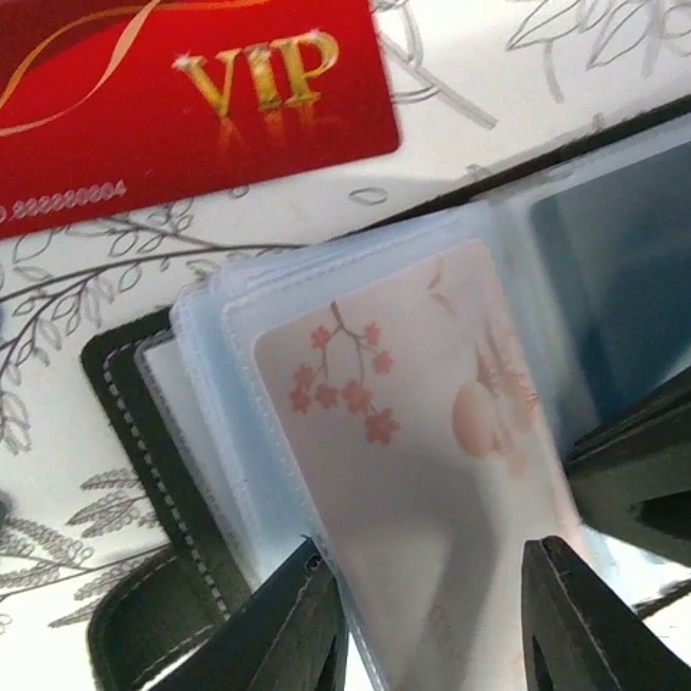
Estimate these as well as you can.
Still short of the pale blossom card located at x=392, y=370 after the jaws advance 3.3 centimeters straight ahead?
Answer: No.
left/right + up/down from the tool axis to the red VIP card located at x=91, y=108
Answer: That's 6.4 centimeters left and 6.3 centimeters up.
Tell me if the tool tip is pointed at the pale blossom card located at x=392, y=370 with no more than 4.2 centimeters of miss.
Answer: Yes.
How far forward, along the gripper's axis, is the red VIP card located at x=91, y=108 from the tips of the jaws?
Answer: The red VIP card located at x=91, y=108 is 4.7 centimeters ahead.
